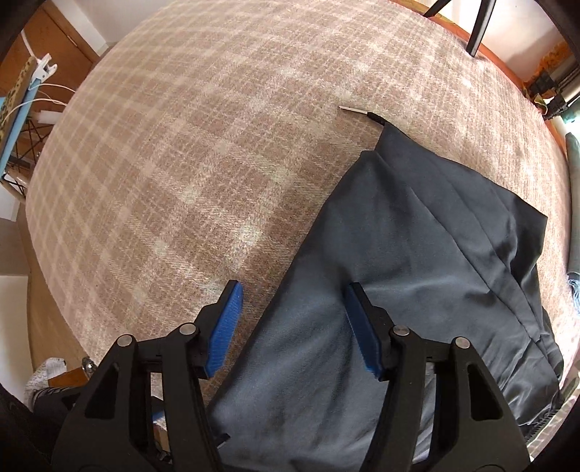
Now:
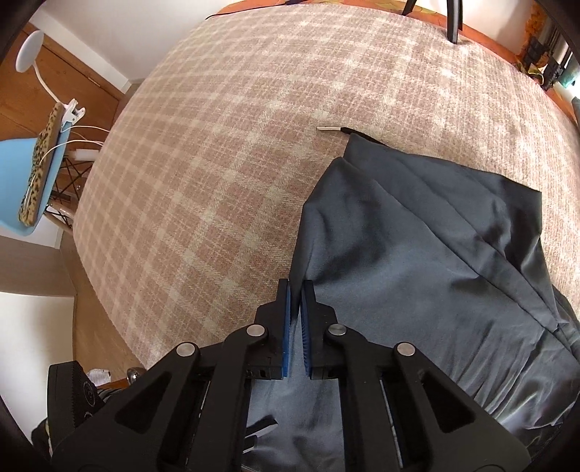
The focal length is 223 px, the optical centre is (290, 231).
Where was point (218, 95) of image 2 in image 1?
[214, 52]
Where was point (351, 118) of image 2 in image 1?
[378, 105]
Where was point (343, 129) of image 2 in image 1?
[369, 114]
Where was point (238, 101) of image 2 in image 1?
[240, 61]
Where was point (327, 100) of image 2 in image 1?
[350, 79]
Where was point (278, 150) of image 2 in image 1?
[289, 124]
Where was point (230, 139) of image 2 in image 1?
[226, 103]
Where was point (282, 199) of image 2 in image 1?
[293, 184]
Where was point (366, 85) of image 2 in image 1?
[392, 74]
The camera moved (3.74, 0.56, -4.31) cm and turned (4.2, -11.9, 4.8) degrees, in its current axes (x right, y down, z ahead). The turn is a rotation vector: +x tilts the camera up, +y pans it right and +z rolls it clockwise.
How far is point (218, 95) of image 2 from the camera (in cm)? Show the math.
Match in image 1: (214, 52)
Lens distortion: too large to triangulate
Estimated depth ≈ 24.7 cm
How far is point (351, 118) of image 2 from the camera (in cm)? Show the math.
Match in image 1: (378, 105)
Lens distortion: too large to triangulate
Estimated depth ≈ 18.9 cm
